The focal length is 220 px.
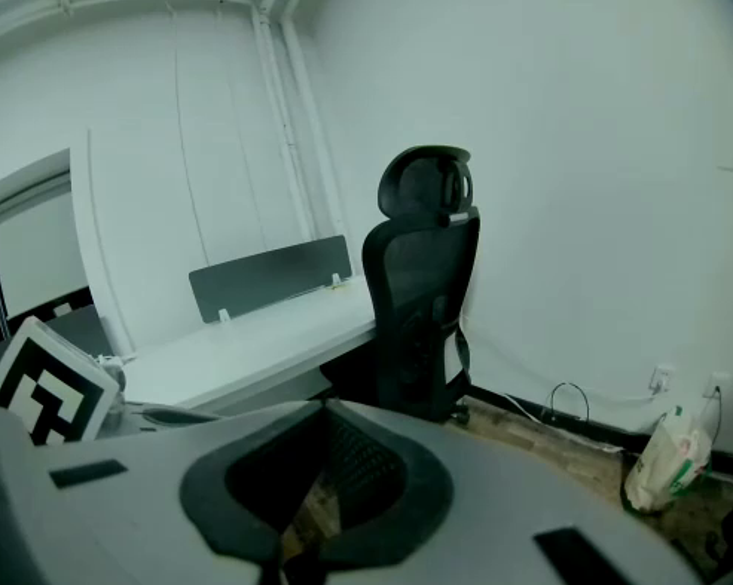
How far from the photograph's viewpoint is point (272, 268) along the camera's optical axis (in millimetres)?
978

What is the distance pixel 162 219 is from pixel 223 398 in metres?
0.892

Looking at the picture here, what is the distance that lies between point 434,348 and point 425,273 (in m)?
0.230

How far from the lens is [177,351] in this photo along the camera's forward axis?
60.5 centimetres

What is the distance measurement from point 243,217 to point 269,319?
0.575 metres

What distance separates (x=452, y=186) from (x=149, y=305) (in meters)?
1.240

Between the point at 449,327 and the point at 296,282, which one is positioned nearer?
the point at 449,327

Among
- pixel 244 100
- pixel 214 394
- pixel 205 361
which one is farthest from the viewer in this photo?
pixel 244 100

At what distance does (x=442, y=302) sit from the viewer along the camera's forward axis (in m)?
0.778

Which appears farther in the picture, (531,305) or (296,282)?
(296,282)

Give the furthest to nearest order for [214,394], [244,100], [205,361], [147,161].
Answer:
1. [244,100]
2. [147,161]
3. [205,361]
4. [214,394]

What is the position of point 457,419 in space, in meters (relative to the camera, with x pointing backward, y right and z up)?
(-1.070, 0.489, -0.654)

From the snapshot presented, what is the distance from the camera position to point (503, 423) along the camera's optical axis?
38.63 inches

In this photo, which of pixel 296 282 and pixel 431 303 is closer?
pixel 431 303

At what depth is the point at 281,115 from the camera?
3.238ft

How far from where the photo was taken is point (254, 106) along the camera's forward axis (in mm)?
940

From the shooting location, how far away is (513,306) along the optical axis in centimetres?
91.7

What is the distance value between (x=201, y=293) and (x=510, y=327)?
1.360m

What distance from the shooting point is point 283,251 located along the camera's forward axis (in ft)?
3.287

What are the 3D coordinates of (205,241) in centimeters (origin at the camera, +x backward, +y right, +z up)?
(-87.4, -74.4, 24.6)

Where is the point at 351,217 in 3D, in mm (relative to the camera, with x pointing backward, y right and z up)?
(-1314, -82, 452)

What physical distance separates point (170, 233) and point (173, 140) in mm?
480

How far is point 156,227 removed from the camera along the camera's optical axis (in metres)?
0.719
